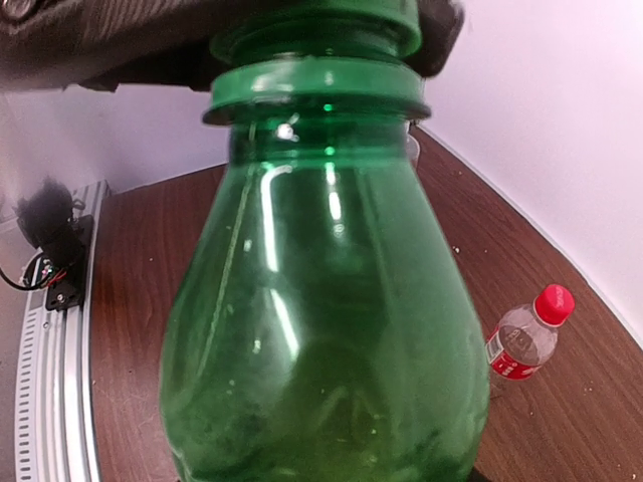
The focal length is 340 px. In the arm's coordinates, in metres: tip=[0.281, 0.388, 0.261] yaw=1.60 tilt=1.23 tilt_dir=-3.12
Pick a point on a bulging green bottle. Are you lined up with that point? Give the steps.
Bulging green bottle: at (325, 360)
Spot straight below the gripper: (331, 421)
Gap right in the picture ≈ -0.002 m
Gap up in the picture ≈ -0.008 m (as if seen from straight overhead; perspective puts the point's pixel above the landing spot)
Picture right, in the arm's axes = (cos(yaw), sin(yaw)) = (cos(1.60), sin(1.60)) = (-0.029, 1.000)
Picture up, in the arm's axes = (-sin(yaw), cos(yaw)) = (-1.000, -0.029)
Move = gap right · picture right + gap up · picture up = -0.002 · (-0.029, 1.000) + (-0.008) · (-1.000, -0.029) = (0.008, -0.002) m
Target = tip + move = (0.281, 0.388) + (0.008, -0.002) = (0.289, 0.386) m
Length of the move = √(0.008² + (-0.002)²) = 0.008 m
Lined up (within 0.02 m)? 0.008 < 0.02, so yes
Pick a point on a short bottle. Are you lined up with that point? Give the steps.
Short bottle: at (523, 340)
Spot straight below the gripper: (331, 421)
Gap right in the picture ≈ 0.169 m
Gap up in the picture ≈ 0.091 m
Picture right, in the arm's axes = (cos(yaw), sin(yaw)) = (cos(1.60), sin(1.60)) = (-0.029, 1.000)
Picture up, in the arm's axes = (-sin(yaw), cos(yaw)) = (-1.000, -0.029)
Move = gap right · picture right + gap up · picture up = 0.169 · (-0.029, 1.000) + 0.091 · (-1.000, -0.029) = (-0.096, 0.166) m
Target = tip + move = (0.281, 0.388) + (-0.096, 0.166) = (0.185, 0.554) m
Length of the move = √((-0.096)² + 0.166²) = 0.192 m
Lined up (within 0.02 m)? 0.192 ≥ 0.02, so no
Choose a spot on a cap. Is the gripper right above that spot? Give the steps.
Cap: at (555, 303)
Spot straight below the gripper: (331, 421)
Gap right in the picture ≈ 0.178 m
Gap up in the picture ≈ 0.096 m
Picture right, in the arm's axes = (cos(yaw), sin(yaw)) = (cos(1.60), sin(1.60)) = (-0.029, 1.000)
Picture up, in the arm's axes = (-sin(yaw), cos(yaw)) = (-1.000, -0.029)
Move = gap right · picture right + gap up · picture up = 0.178 · (-0.029, 1.000) + 0.096 · (-1.000, -0.029) = (-0.101, 0.175) m
Target = tip + move = (0.281, 0.388) + (-0.101, 0.175) = (0.180, 0.563) m
Length of the move = √((-0.101)² + 0.175²) = 0.202 m
Lined up (within 0.02 m)? 0.202 ≥ 0.02, so no
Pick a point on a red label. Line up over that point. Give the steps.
Red label: at (500, 362)
Spot straight below the gripper: (331, 421)
Gap right in the picture ≈ 0.159 m
Gap up in the picture ≈ 0.088 m
Picture right, in the arm's axes = (cos(yaw), sin(yaw)) = (cos(1.60), sin(1.60)) = (-0.029, 1.000)
Picture up, in the arm's axes = (-sin(yaw), cos(yaw)) = (-1.000, -0.029)
Move = gap right · picture right + gap up · picture up = 0.159 · (-0.029, 1.000) + 0.088 · (-1.000, -0.029) = (-0.093, 0.156) m
Target = tip + move = (0.281, 0.388) + (-0.093, 0.156) = (0.188, 0.544) m
Length of the move = √((-0.093)² + 0.156²) = 0.182 m
Already lined up (within 0.02 m)? 0.182 ≥ 0.02, so no
